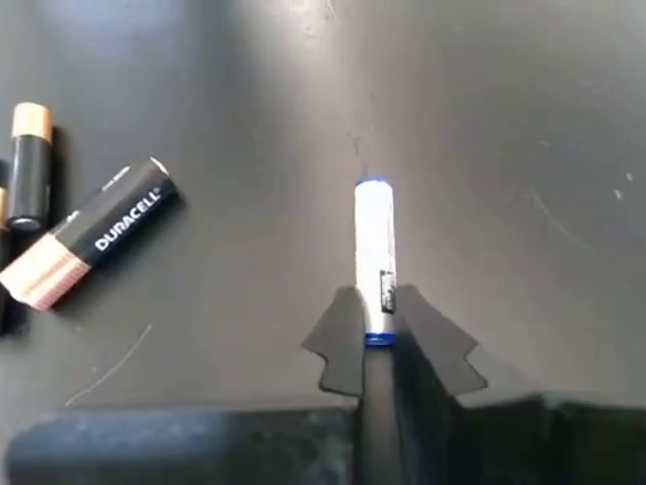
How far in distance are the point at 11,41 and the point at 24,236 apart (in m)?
0.074

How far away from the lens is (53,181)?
120 mm

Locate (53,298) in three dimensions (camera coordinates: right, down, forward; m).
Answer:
(-0.064, 0.013, 0.104)

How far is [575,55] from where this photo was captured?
12.1cm

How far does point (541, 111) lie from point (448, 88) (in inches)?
1.01

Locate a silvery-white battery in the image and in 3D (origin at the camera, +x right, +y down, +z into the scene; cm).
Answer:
[374, 249], at (1.3, 0.2, 10.4)

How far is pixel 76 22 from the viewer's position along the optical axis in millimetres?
141

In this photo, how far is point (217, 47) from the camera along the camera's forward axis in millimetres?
131

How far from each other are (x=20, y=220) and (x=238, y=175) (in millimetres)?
57

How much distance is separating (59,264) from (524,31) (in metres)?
0.141

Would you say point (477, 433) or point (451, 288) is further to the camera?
point (451, 288)

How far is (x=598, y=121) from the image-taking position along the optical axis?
11.3 cm

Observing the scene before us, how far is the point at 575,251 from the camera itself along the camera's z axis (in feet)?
0.329

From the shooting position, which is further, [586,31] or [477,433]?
[586,31]

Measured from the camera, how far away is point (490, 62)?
122mm

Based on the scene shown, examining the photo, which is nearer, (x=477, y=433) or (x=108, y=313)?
(x=477, y=433)

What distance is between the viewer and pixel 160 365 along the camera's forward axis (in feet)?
0.321

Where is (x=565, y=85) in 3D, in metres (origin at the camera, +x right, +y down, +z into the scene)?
(0.067, -0.043, 0.118)
